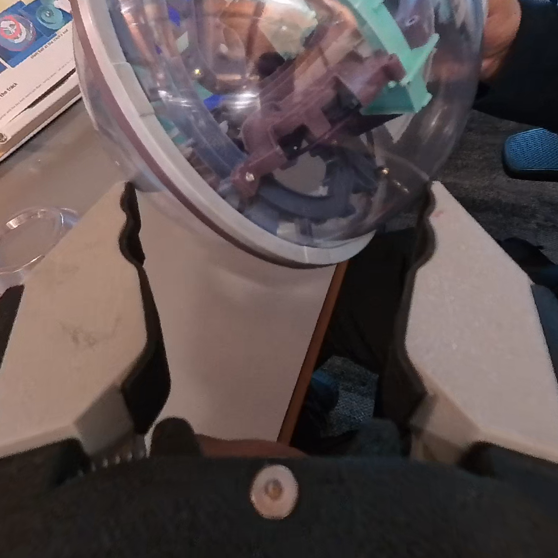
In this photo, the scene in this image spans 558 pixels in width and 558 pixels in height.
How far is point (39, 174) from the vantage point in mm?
486

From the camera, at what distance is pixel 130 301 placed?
3.28 inches

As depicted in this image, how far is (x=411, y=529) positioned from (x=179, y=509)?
28 millimetres

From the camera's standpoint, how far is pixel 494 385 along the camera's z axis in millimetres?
70

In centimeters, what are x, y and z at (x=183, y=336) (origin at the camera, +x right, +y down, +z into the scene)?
(-7.5, 4.0, 32.3)

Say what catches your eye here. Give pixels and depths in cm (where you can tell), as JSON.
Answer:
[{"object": "clear plastic stand ring", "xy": [26, 240]}, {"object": "maze ball", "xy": [277, 47], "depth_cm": 9.9}]

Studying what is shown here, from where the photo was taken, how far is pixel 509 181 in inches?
50.04

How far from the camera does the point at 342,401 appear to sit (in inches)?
39.72

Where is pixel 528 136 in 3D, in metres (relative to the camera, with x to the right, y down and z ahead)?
(0.293, -0.173, 0.446)

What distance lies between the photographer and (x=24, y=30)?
475 millimetres

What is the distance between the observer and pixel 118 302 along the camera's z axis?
8.3cm

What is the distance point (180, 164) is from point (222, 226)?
2.0cm

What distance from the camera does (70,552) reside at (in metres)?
0.05
